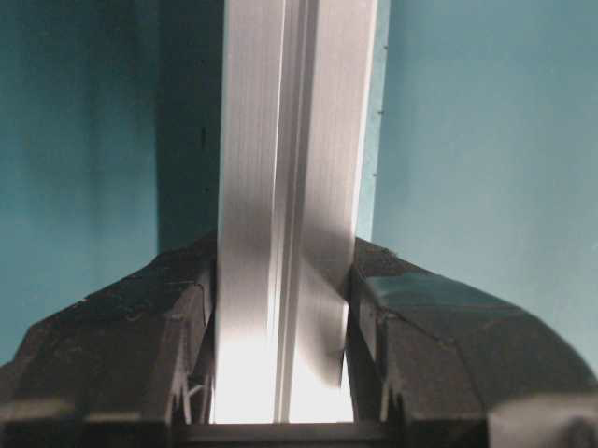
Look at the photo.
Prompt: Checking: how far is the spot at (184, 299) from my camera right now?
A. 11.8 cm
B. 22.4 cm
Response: A. 11.8 cm

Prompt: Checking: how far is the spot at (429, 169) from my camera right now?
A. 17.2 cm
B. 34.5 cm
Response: A. 17.2 cm

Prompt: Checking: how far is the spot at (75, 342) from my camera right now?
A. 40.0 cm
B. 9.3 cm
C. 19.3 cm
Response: B. 9.3 cm

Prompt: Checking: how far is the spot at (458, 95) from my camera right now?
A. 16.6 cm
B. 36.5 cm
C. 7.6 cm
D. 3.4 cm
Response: A. 16.6 cm

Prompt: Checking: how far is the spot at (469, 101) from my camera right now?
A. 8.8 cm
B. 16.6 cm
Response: B. 16.6 cm

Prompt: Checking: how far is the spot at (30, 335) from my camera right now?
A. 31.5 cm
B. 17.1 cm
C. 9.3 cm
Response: C. 9.3 cm

